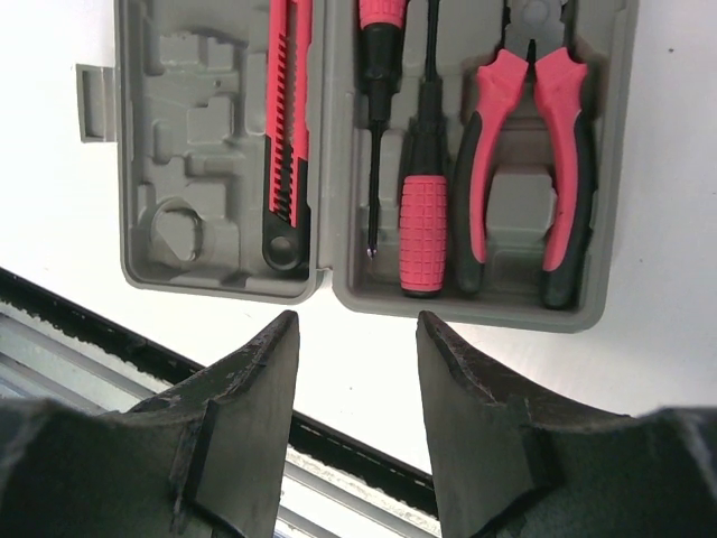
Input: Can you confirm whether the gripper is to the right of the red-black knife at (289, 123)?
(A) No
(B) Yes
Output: (B) Yes
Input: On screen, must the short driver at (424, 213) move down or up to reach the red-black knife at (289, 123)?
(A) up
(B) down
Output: (A) up
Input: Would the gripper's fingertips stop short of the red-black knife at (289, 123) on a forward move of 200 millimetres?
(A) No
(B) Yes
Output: (A) No
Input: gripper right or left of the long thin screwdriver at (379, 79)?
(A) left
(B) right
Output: (A) left
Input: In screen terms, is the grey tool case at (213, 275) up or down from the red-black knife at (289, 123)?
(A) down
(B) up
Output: (A) down
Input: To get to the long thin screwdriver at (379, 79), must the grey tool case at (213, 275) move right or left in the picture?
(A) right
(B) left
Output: (A) right
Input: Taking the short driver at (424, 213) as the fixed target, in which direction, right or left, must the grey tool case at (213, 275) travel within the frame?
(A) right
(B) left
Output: (A) right
